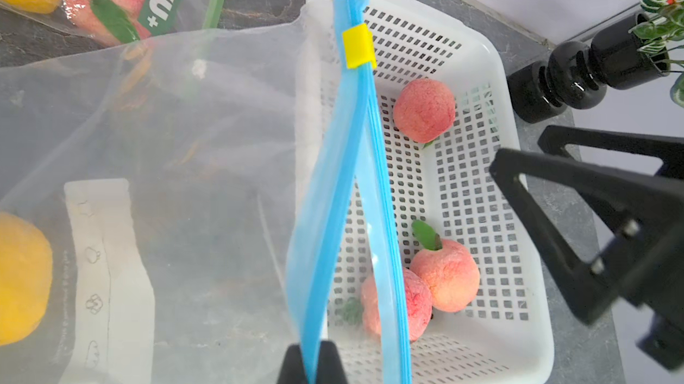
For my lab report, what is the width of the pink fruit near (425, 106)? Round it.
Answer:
About 7cm.
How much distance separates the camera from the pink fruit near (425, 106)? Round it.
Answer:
About 42cm.
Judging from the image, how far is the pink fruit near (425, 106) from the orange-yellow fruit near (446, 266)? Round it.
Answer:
About 16cm.
